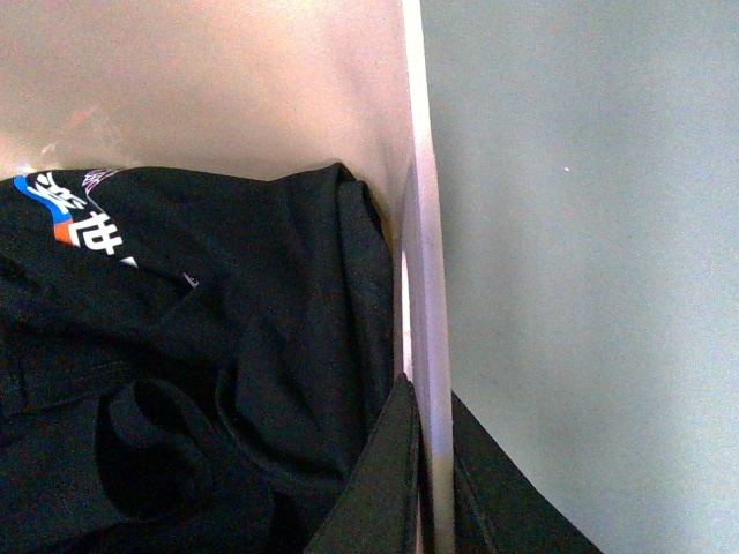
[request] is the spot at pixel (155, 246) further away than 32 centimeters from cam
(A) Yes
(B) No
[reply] B
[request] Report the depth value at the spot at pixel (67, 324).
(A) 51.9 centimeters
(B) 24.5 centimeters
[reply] B
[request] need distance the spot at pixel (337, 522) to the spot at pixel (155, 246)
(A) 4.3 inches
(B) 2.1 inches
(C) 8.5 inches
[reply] C
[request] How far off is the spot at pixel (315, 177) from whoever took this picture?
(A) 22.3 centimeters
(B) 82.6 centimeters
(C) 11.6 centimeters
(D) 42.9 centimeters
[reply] A
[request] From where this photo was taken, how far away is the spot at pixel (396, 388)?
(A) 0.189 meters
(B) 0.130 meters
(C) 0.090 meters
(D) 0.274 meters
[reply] C
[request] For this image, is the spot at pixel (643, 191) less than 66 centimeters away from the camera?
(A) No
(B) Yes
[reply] B
